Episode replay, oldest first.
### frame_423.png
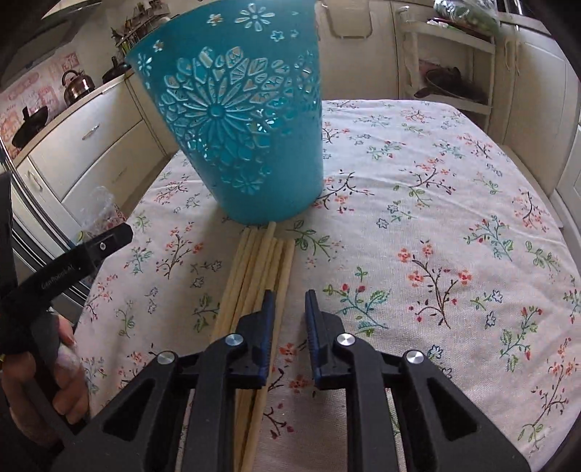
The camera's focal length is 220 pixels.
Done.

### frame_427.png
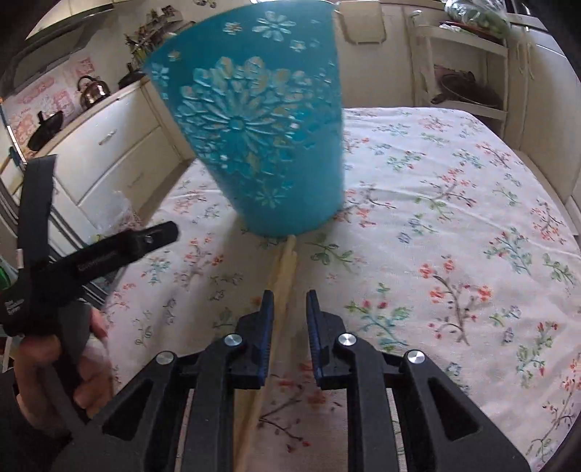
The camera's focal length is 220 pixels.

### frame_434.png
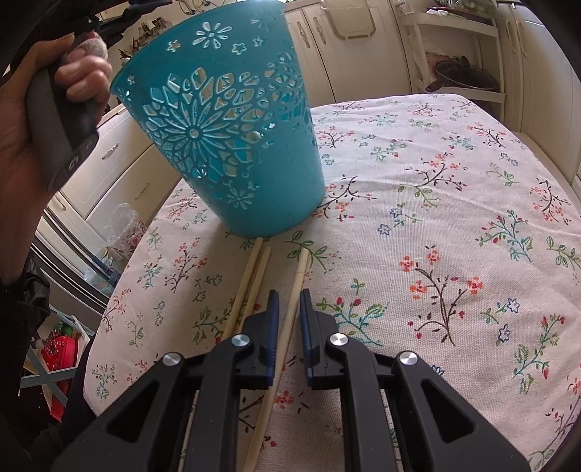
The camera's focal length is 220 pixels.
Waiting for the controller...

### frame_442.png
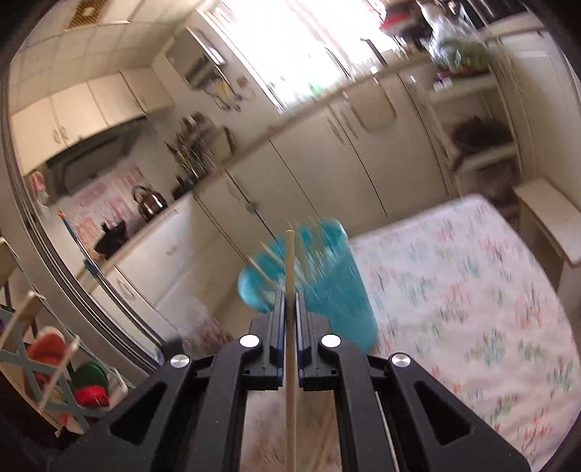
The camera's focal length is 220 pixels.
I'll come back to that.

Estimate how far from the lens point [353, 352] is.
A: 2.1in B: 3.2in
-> B
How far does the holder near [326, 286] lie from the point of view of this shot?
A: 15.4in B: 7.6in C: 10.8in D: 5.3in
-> B
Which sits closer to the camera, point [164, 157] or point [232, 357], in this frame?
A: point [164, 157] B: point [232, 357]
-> B
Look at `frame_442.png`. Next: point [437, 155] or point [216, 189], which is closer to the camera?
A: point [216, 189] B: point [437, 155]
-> B
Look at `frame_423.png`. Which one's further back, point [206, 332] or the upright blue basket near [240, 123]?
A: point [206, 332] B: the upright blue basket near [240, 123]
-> A
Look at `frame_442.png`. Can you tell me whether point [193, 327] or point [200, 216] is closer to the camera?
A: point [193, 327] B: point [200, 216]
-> A
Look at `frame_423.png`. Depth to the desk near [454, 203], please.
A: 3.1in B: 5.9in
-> B
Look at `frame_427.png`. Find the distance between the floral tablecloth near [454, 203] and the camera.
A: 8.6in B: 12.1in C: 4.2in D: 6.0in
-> D
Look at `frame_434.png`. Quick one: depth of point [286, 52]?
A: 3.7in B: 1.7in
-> A
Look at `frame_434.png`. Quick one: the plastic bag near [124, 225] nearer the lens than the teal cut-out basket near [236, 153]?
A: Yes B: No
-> B
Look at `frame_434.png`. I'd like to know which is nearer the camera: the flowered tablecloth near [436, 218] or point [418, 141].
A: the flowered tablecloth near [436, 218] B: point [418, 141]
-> A
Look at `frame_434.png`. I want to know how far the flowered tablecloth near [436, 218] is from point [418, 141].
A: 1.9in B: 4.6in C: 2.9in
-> B
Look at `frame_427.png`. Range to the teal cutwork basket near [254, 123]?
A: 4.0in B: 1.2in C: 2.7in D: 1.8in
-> A
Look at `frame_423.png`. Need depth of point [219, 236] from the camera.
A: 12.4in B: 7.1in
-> B
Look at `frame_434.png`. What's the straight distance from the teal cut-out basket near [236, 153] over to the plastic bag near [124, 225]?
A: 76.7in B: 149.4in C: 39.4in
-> C
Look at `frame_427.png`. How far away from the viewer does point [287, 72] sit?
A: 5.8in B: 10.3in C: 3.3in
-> C
